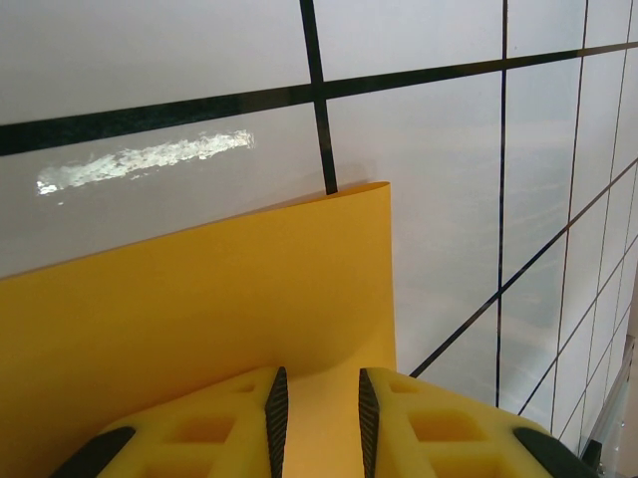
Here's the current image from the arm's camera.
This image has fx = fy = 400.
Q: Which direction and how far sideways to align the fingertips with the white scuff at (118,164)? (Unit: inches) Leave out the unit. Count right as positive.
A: -1.3
